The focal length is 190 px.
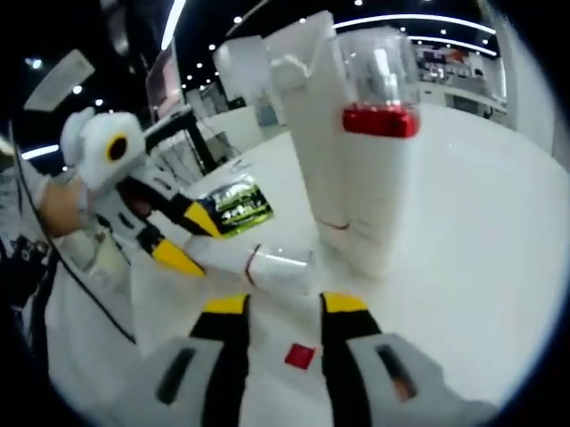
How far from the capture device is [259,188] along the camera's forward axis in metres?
0.306

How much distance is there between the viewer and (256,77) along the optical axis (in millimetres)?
3279

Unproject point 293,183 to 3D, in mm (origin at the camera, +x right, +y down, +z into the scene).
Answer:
(12, -45, 286)

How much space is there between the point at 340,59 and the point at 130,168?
20.1cm

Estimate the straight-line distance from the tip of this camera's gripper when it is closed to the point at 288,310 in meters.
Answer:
0.031

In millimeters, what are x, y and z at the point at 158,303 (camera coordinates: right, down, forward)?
(-158, 114, 172)

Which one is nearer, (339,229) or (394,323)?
(394,323)

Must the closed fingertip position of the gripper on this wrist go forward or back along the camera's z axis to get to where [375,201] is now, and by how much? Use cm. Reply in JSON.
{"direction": "back", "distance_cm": 3.6}

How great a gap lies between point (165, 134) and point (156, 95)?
21.8 centimetres

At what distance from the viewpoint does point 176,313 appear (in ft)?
0.518

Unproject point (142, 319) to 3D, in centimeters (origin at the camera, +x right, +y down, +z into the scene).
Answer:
(-18.2, 13.7, 15.4)

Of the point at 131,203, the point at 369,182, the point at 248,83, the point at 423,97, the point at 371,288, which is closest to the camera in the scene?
the point at 369,182

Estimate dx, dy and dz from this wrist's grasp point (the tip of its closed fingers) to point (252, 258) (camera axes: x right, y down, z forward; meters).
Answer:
(-0.035, -0.023, 0.001)

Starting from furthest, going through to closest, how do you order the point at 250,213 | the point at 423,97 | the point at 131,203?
1. the point at 423,97
2. the point at 250,213
3. the point at 131,203

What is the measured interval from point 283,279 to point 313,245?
0.077 meters

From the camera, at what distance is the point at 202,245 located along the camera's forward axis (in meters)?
0.153

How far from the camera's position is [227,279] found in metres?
0.181

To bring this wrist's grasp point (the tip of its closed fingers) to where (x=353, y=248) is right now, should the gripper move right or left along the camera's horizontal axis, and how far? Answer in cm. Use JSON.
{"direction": "right", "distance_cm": 4.2}

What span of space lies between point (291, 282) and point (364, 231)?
0.058m

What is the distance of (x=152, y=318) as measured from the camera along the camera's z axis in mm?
156

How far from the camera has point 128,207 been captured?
0.427ft

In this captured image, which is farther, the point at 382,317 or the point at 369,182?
the point at 382,317

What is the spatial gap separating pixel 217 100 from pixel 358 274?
503.0 centimetres

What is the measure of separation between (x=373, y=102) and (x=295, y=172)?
250mm

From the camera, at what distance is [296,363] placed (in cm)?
8.2

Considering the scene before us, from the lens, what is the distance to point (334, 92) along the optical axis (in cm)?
8.3

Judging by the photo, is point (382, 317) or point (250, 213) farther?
point (250, 213)
